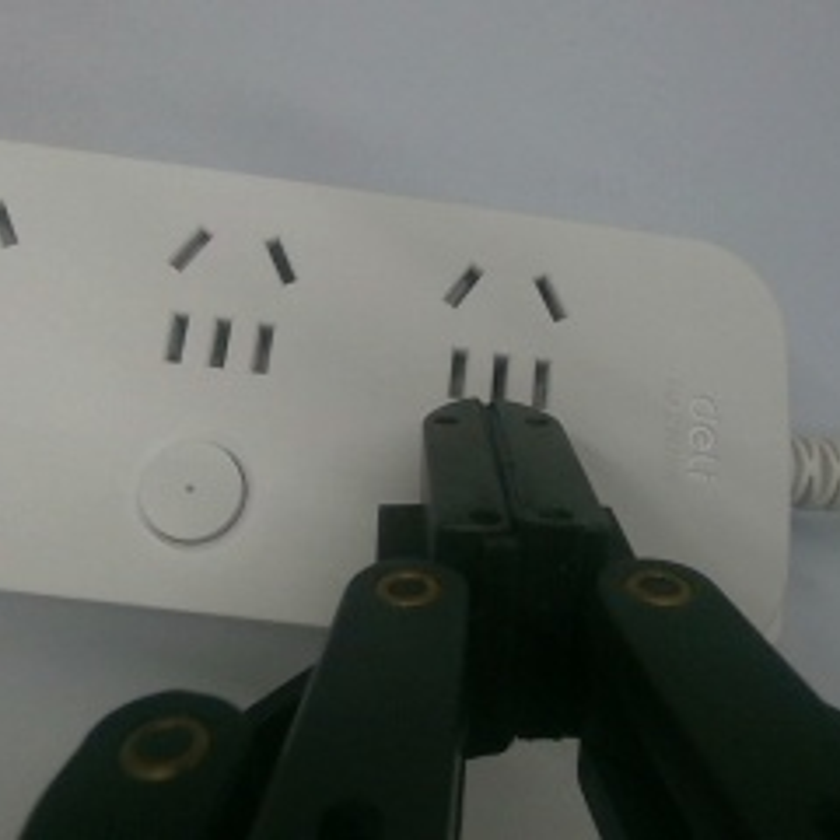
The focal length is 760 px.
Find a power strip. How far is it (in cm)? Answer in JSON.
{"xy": [50, 372], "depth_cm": 10.8}
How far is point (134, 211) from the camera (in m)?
0.115
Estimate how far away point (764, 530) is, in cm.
11.3
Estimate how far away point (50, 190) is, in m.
0.114
